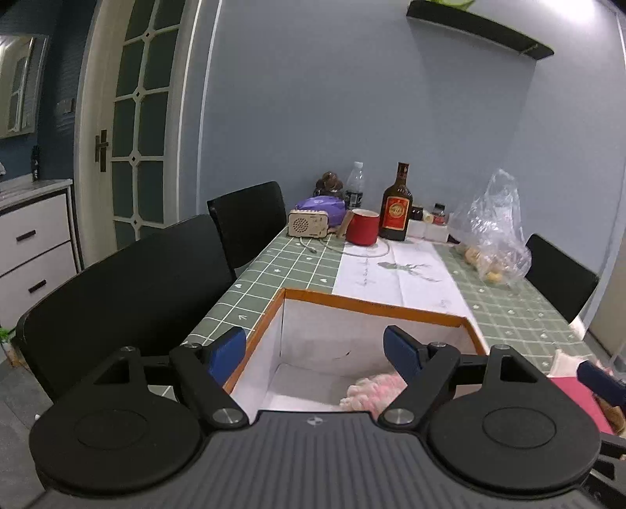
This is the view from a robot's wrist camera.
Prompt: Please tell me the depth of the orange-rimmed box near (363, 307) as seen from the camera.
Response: 0.303 m

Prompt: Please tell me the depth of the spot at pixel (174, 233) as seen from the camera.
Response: 0.427 m

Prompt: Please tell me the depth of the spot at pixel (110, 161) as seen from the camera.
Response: 1.287 m

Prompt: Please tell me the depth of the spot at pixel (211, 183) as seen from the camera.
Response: 1.110 m

